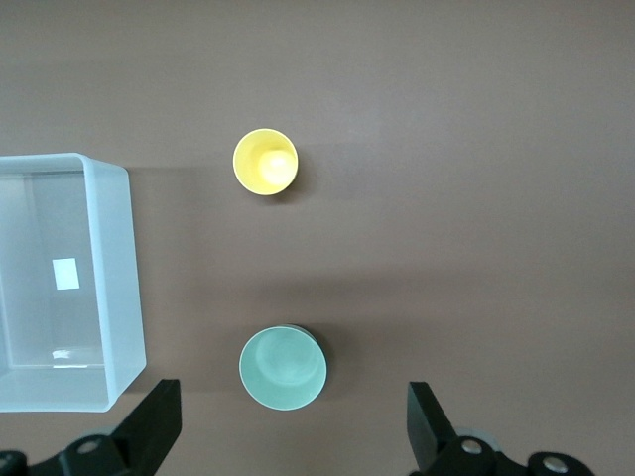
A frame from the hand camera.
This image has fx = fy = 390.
Q1. From this vantage point, how far off is the point at x=118, y=343?
a) 50.5 centimeters
b) 88.8 centimeters
A1. a

Q2. From this vantage point, how far off is the point at x=203, y=107?
a) 52.3 centimeters
b) 78.9 centimeters
c) 179.5 centimeters
d) 119.0 centimeters
A2. a

Q3. From this vantage point, how far off is the point at x=155, y=69?
a) 111.6 centimeters
b) 24.1 centimeters
c) 51.9 centimeters
d) 239.9 centimeters
A3. c

Q4. From this vantage point, how far off is the point at x=571, y=136?
a) 50.3 centimeters
b) 33.2 centimeters
A4. a

Q5. From this vantage point, how far off is the point at x=322, y=370?
a) 35.6 centimeters
b) 53.9 centimeters
A5. b

